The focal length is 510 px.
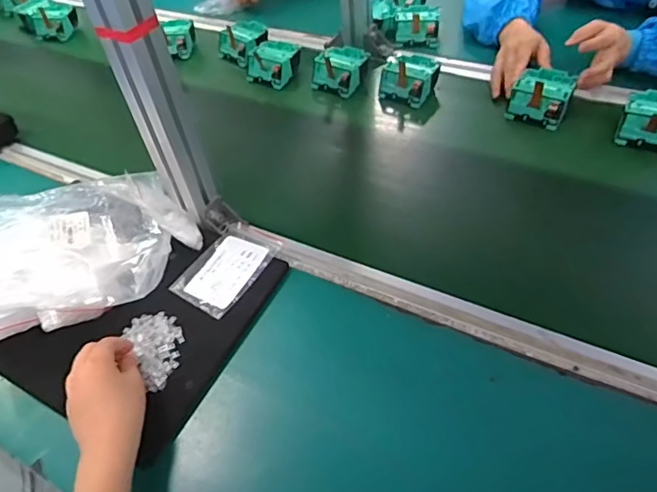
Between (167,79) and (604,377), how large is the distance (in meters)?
0.494

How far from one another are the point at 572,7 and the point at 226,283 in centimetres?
85.2

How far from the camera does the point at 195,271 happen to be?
1.918 ft

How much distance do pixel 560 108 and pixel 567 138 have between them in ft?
0.136

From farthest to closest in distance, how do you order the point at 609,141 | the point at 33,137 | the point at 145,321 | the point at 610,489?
the point at 33,137 → the point at 609,141 → the point at 145,321 → the point at 610,489

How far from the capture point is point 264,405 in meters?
0.477

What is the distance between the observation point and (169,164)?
55.0cm

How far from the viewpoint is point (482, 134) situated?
0.732 m

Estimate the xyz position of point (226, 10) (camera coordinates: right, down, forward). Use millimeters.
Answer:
(-202, -468, 1012)

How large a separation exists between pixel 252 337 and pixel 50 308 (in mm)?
202

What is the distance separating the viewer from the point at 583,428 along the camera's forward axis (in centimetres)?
44.5

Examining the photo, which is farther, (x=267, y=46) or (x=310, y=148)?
(x=267, y=46)

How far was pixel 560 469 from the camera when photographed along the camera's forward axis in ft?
1.426

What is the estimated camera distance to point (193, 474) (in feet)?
1.464

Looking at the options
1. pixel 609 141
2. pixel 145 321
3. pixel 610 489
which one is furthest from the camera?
pixel 609 141

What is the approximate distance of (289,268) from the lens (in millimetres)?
576

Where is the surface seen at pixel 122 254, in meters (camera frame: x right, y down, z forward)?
(-0.230, 0.010, 0.566)

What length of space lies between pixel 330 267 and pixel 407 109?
0.325m

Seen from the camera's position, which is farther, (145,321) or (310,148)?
(310,148)

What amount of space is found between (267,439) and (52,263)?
0.969ft

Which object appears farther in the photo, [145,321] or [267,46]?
[267,46]

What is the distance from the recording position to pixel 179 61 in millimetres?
920

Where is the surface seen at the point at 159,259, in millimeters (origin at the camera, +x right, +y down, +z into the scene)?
(-180, 14, 540)
